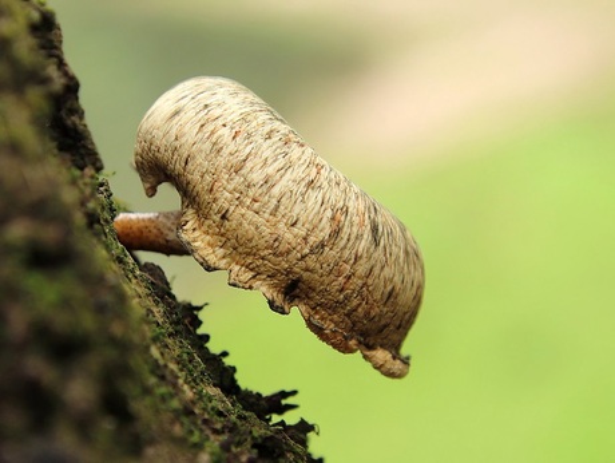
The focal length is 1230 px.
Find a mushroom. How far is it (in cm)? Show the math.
Position in the image: (276, 220)
Endpoints: (147, 113), (409, 327)
Size in the image = √((409 − 147)² + (327 − 113)²) = 338 px
Physical size ≈ 3.8 cm
Distance = focal length × physical size ÷ size in the image = 1230 × 3.8 ÷ 338 = 13.8 cm
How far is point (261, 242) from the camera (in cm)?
13.5
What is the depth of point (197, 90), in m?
0.144
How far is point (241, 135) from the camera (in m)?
0.137
